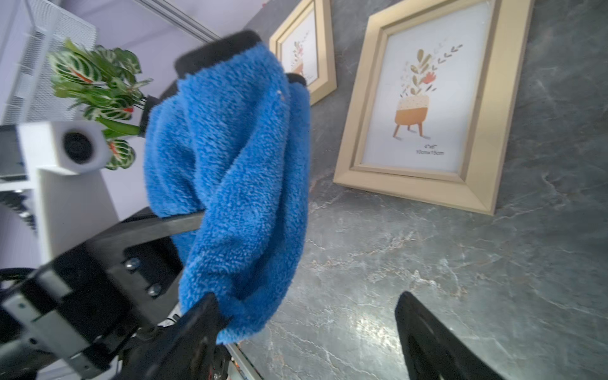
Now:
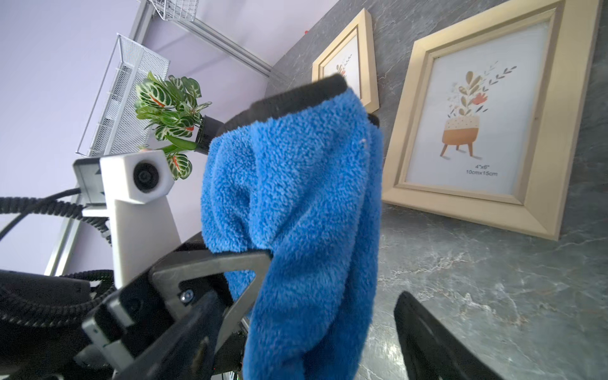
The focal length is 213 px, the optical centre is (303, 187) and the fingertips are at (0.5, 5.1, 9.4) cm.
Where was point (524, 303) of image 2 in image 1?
[464, 275]
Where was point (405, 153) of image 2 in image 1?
[360, 134]
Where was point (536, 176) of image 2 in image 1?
[477, 154]
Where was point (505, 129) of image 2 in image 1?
[451, 108]
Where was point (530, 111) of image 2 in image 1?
[473, 90]
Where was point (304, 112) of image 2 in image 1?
[217, 66]
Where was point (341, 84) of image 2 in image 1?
[251, 38]
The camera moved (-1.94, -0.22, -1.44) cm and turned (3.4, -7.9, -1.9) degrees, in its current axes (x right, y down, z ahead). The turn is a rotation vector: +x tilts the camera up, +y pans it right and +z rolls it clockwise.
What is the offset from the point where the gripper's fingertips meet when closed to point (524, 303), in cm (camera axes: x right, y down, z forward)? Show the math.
Same point in image 1: (464, 275)
Lens distortion: small
With the camera's turn undone = (464, 275) rotated by (-3.4, 7.9, 1.9) degrees = (518, 310)
Disparity in y = 310 - 303 = 7 px, too small to triangulate
Depth by eye ~ 15.8 cm
Right of the camera ~ 16.4 cm
Down from the camera ~ 8.1 cm
From the fingertips = (right, down, depth) - fingertips = (16.4, 8.1, 15.8) - (0.5, 5.1, 9.4) = (15.9, 3.0, 6.4) cm
Would closing now pinch that exact spot? no
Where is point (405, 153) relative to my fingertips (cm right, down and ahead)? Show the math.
Same point in image 1: (360, 134)
Lens distortion: small
With the camera's turn undone = (360, 134) rotated by (-3.4, 7.9, 1.9) degrees = (394, 148)
Disparity in x = 394 - 405 = -11 px
Pixels from centre = 394 - 303 = 91 px
Depth = (focal length * move right - pixels from centre * move ahead) / disparity = (213 * (-1.94) - 91 * (-1.44)) / (-11) = (-413.22 - (-131.04)) / (-11) = -282.18 / (-11) = 25.7 cm
Right of the camera ~ 12.2 cm
Down from the camera ~ -3.8 cm
From the fingertips = (right, down, depth) - fingertips = (12.2, -3.8, 25.7) - (0.5, 5.1, 9.4) = (11.7, -8.9, 16.3) cm
Would closing now pinch that exact spot? no
